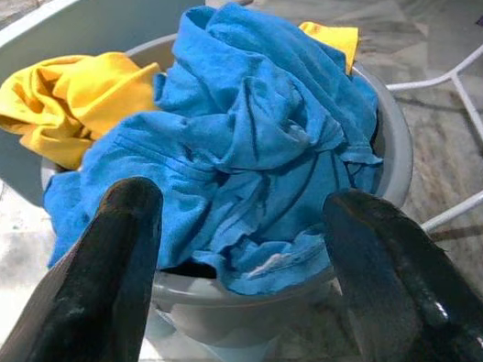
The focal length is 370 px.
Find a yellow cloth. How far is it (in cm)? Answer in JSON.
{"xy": [341, 38], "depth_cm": 40.1}
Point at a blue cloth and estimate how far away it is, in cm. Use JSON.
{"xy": [262, 129], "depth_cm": 24.4}
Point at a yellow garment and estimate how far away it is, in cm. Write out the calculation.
Position in the image: (62, 102)
Edge pixels: (20, 140), (126, 58)
Size in pixels = √((126 - 20)² + (140 - 58)²) = 134 px
Physical size ≈ 12.3 cm
Depth = focal length · physical size / size in pixels = 370 · 12.3 / 134 = 34.0 cm
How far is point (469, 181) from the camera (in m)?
1.031
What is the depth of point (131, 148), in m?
0.280
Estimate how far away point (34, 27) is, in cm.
37.7
